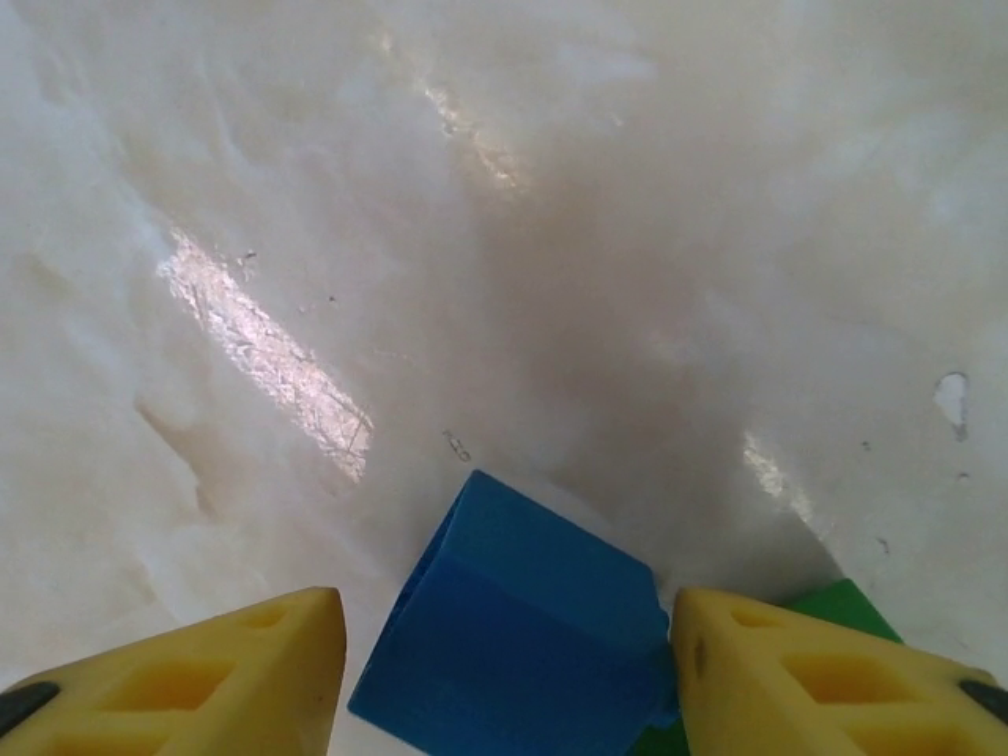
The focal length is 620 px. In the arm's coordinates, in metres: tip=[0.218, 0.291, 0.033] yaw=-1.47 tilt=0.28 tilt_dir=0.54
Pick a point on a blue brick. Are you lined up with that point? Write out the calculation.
Blue brick: at (520, 640)
Where the gripper would land: (508, 618)
Offset right in the image ≈ 0.002 m
Offset up in the image ≈ 0.004 m
Image right, in the arm's axes = (cos(yaw), sin(yaw)) = (cos(-1.47), sin(-1.47)) = (0.101, -0.995)
Image up, in the arm's axes = (-sin(yaw), cos(yaw)) = (0.995, 0.101)
Move = offset right × image right + offset up × image up = 0.002 × (0.101, -0.995) + 0.004 × (0.995, 0.101) = (0.004, -0.002) m
New position = tip + move = (0.218, 0.291) + (0.004, -0.002) = (0.222, 0.289) m
Distance to move = √(0.004² + (-0.002)²) = 0.004 m
Lined up (within 0.02 m)? 0.004 < 0.02, so yes
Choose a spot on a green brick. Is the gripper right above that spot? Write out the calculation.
Green brick: at (851, 608)
Where the gripper would land: (508, 618)
Offset right in the image ≈ 0.056 m
Offset up in the image ≈ -0.004 m
Image right, in the arm's axes = (cos(yaw), sin(yaw)) = (cos(-1.47), sin(-1.47)) = (0.101, -0.995)
Image up, in the arm's axes = (-sin(yaw), cos(yaw)) = (0.995, 0.101)
Move = offset right × image right + offset up × image up = 0.056 × (0.101, -0.995) + (-0.004) × (0.995, 0.101) = (0.002, -0.056) m
New position = tip + move = (0.218, 0.291) + (0.002, -0.056) = (0.220, 0.235) m
Distance to move = √(0.002² + (-0.056)²) = 0.056 m
Lined up (within 0.02 m)? 0.056 ≥ 0.02, so no
